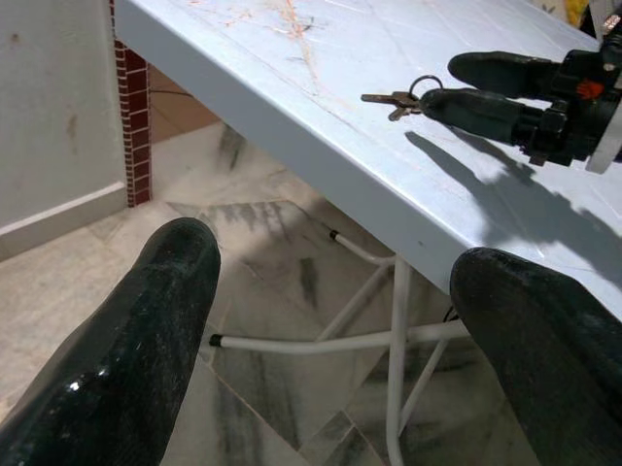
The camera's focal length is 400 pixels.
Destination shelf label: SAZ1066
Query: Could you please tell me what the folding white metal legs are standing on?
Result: The white metal legs are standing on the marble-look floor.
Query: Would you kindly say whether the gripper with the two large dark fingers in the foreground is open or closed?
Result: It is open
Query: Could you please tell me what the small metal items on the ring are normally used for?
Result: Opening locks
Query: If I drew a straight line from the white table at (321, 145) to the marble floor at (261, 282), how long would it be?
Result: around 785 mm
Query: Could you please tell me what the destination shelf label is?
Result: SAZ1066
